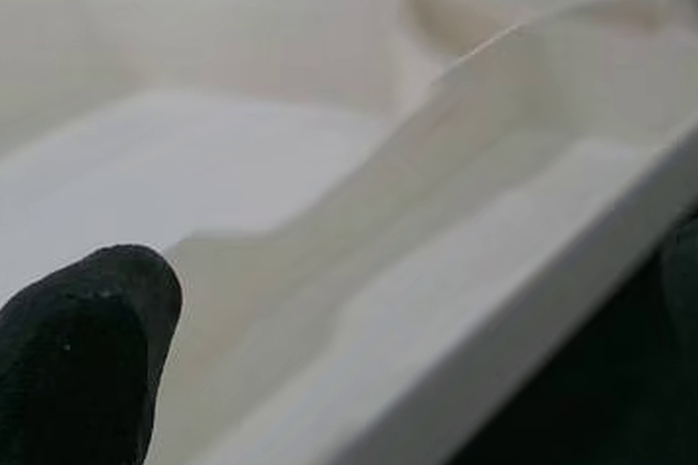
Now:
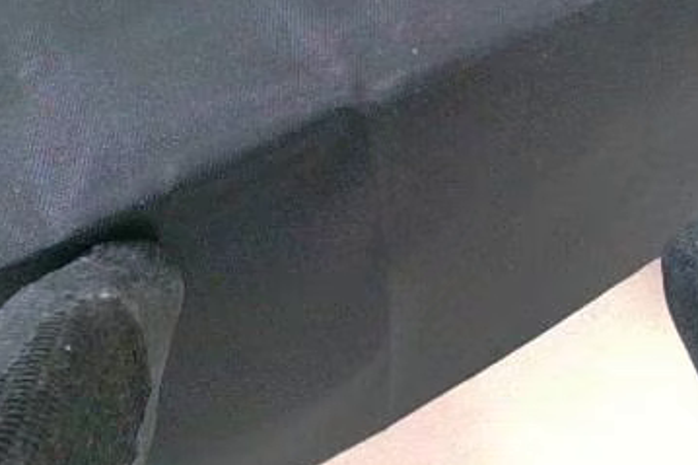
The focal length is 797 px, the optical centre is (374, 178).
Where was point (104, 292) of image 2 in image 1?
on the gripper
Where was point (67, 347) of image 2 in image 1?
on the gripper
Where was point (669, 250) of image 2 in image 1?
on the gripper
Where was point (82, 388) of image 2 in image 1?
on the gripper
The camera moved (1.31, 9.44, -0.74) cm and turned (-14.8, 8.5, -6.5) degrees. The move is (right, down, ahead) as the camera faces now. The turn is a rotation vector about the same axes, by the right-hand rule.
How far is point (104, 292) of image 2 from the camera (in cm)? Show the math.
Same point in image 1: it moves with the camera, so can't triangulate
Estimated depth ≈ 8.1 cm
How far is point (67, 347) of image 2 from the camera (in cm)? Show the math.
Same point in image 1: it moves with the camera, so can't triangulate
Estimated depth ≈ 7.2 cm
